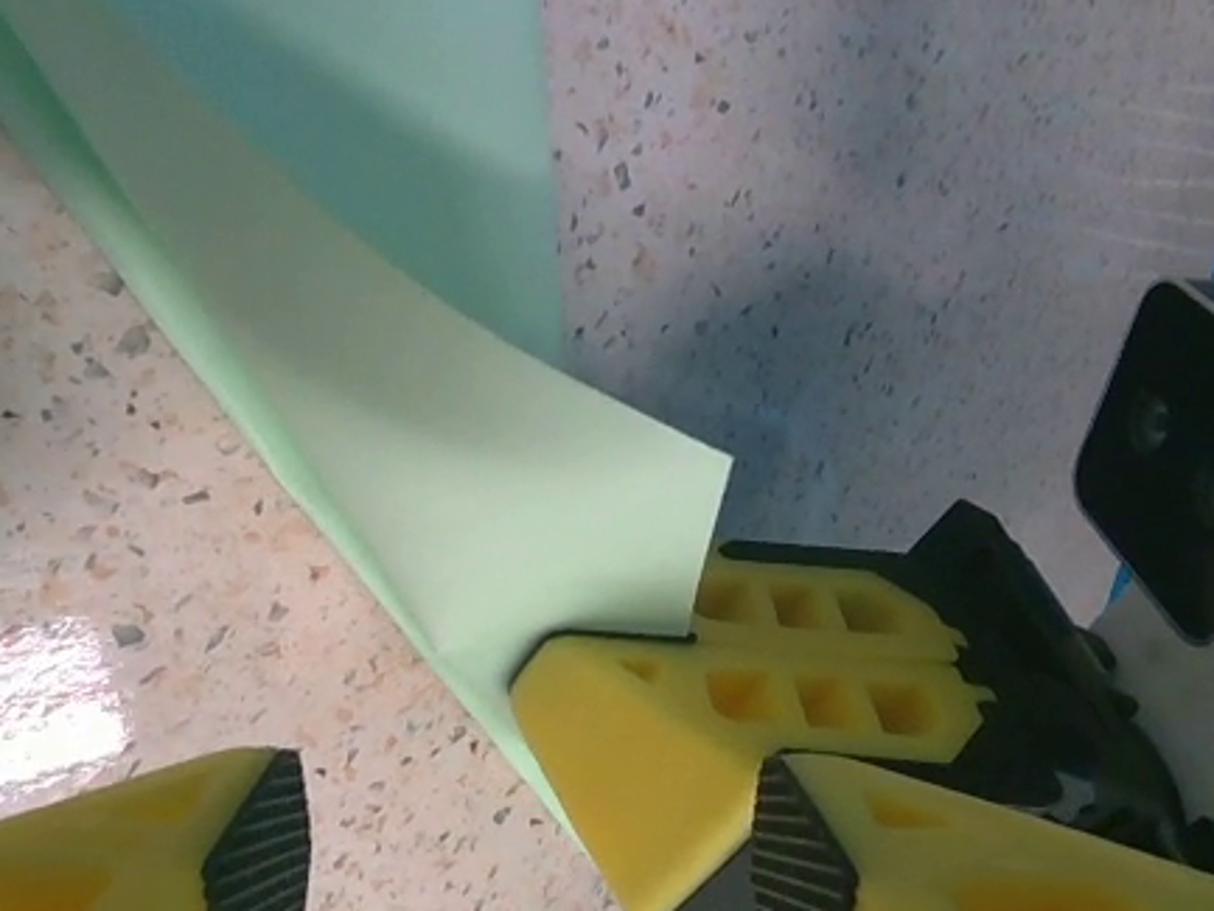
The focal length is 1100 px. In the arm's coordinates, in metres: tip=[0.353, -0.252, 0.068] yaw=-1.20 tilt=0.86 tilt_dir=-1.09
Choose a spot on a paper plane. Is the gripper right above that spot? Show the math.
Paper plane: pixel (321, 264)
Where the gripper would land: (167, 574)
Offset right in the picture ≈ 0.018 m
Offset up in the picture ≈ 0.036 m
Picture right, in the arm's axes = (cos(yaw), sin(yaw)) = (cos(-1.20), sin(-1.20)) = (0.362, -0.932)
Picture up, in the arm's axes = (-sin(yaw), cos(yaw)) = (0.932, 0.362)
Move = offset right · picture right + offset up · picture up = 0.018 · (0.362, -0.932) + 0.036 · (0.932, 0.362) = (0.040, -0.004) m
New position = tip + move = (0.353, -0.252) + (0.040, -0.004) = (0.393, -0.256) m
Distance to move = √(0.040² + (-0.004)²) = 0.040 m
Lined up (within 0.02 m)? 0.040 ≥ 0.02, so no
